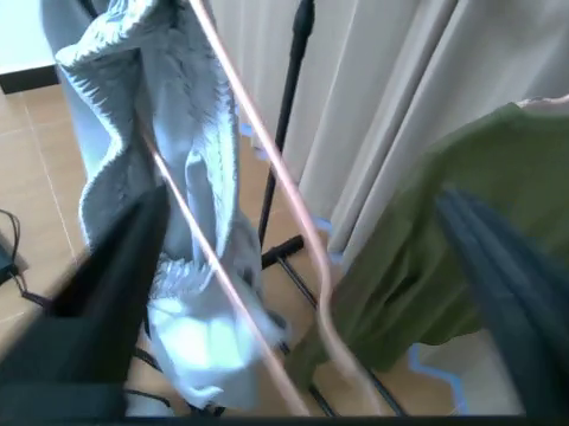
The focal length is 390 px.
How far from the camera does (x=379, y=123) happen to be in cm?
95.3

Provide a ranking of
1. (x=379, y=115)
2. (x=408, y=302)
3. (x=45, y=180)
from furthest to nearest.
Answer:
1. (x=45, y=180)
2. (x=379, y=115)
3. (x=408, y=302)

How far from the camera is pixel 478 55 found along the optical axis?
681 millimetres

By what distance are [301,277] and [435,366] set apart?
1.495ft

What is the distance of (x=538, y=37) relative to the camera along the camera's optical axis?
0.61 m

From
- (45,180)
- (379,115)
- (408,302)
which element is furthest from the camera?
(45,180)

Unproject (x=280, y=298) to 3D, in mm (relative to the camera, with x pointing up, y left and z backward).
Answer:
(-264, 13, -1187)

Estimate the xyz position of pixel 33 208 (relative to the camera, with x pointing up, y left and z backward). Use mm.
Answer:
(14, 847, -1274)

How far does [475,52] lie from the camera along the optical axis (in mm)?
678

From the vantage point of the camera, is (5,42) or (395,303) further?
(5,42)

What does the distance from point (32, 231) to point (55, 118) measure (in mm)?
553

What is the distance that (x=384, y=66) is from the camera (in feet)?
2.75

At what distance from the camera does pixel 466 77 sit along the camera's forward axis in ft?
2.35

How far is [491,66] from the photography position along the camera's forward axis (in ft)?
2.27

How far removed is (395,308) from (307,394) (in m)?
0.59

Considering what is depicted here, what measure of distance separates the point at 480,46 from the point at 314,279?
0.79 metres

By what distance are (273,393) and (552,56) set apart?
0.94m

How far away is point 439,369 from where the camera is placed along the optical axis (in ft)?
3.54

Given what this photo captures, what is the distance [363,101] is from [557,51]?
1.331 ft

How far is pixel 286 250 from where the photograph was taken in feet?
4.17

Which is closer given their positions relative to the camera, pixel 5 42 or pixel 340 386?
pixel 340 386

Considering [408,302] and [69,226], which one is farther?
[69,226]

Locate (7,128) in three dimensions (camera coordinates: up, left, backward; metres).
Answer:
(0.333, 1.089, -1.477)
